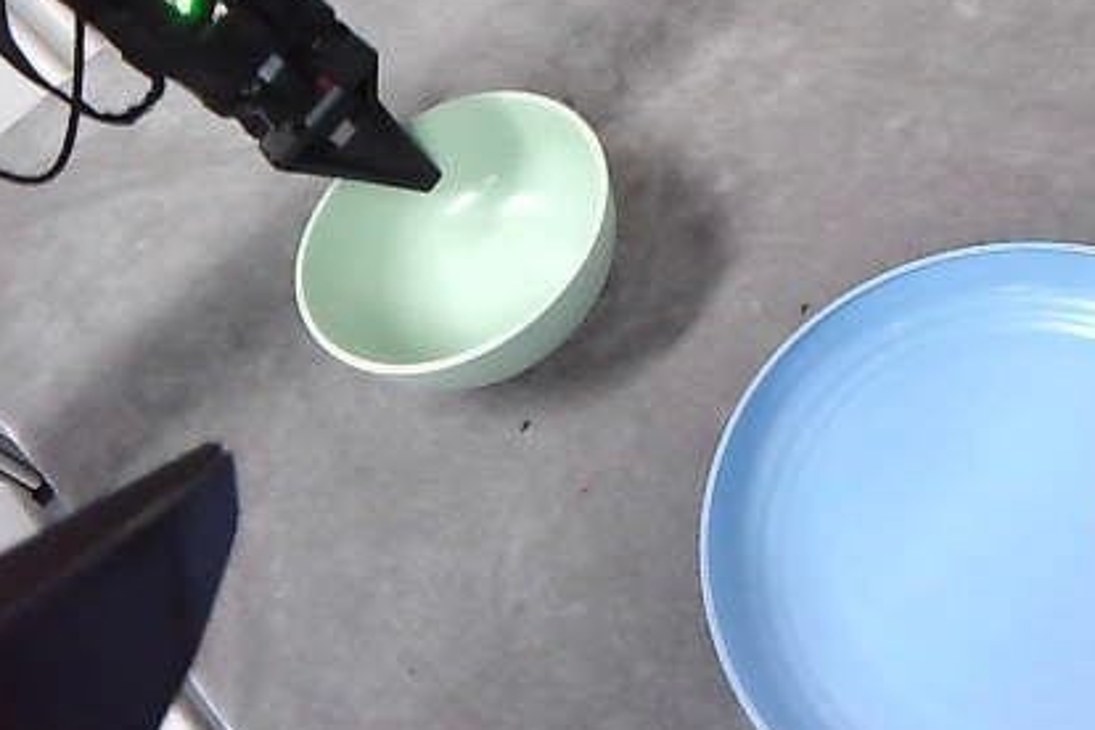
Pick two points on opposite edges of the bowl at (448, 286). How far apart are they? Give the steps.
Real size ≈ 13.7 cm
Edges: (333, 356), (597, 140)
Apparent size = sqrt((597 - 333)^2 + (356 - 140)^2) = 341 px
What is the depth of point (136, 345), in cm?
59.6
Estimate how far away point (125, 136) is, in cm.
71.9
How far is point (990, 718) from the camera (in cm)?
35.0
